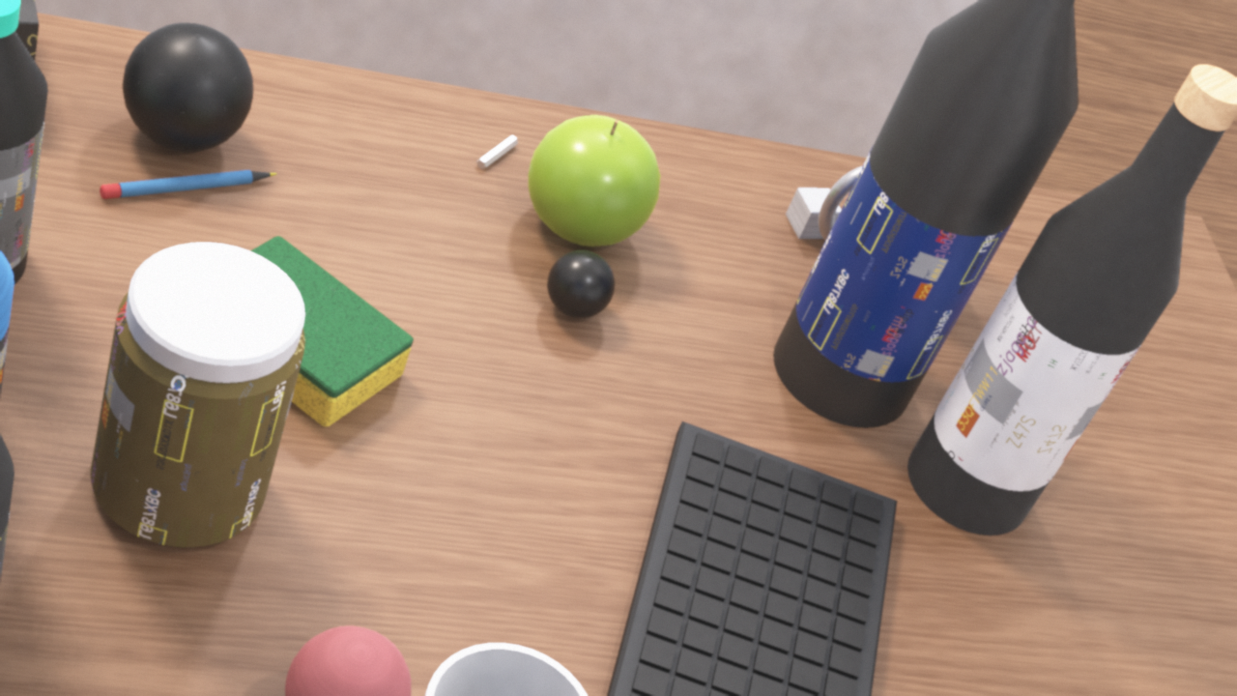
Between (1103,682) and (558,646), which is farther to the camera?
(1103,682)

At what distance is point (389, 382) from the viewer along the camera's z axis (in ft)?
3.497

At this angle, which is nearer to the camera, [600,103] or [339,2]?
[339,2]

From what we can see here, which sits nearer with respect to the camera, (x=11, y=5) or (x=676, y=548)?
(x=11, y=5)

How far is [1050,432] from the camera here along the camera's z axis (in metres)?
1.065

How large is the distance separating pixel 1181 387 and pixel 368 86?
56.2cm

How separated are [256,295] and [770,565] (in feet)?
1.037

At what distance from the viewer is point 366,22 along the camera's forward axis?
1.655 m

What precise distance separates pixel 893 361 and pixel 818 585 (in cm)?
15.5

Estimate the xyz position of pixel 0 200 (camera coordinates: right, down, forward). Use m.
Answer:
(-0.310, -0.074, 0.984)

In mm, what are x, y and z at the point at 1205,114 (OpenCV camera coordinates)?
(284, -113, 947)

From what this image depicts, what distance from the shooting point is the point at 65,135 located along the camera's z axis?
1.134 meters

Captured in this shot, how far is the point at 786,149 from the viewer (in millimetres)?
1338

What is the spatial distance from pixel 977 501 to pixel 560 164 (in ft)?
1.018

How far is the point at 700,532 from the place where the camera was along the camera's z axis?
1.036 meters

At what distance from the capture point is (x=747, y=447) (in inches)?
43.20

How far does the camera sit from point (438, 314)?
1.120 meters
